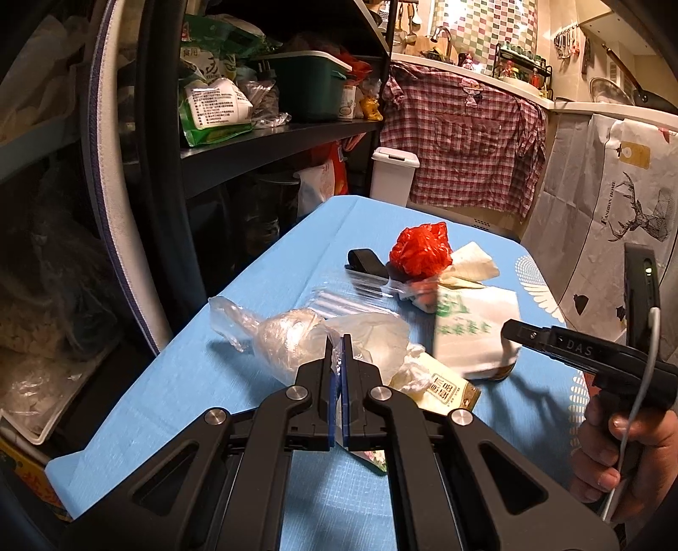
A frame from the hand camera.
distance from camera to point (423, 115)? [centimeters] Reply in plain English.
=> Close to 97.9 centimeters.
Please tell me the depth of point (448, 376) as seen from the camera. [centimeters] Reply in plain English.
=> Roughly 18.5 centimeters from the viewpoint.
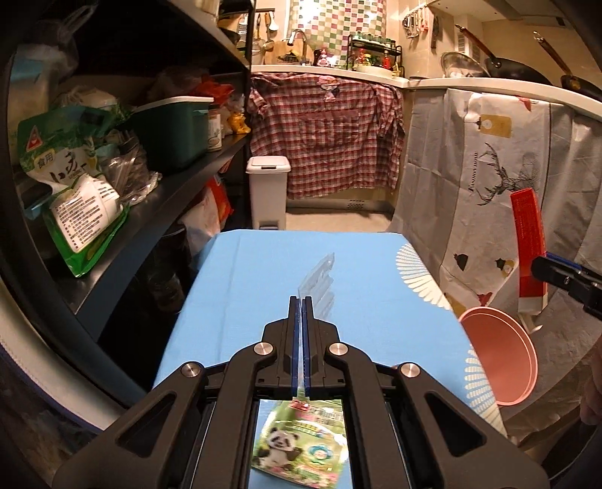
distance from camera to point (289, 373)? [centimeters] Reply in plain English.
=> Close to 7.0 centimeters.
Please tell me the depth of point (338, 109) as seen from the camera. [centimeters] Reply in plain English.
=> Roughly 101.4 centimeters from the viewpoint.
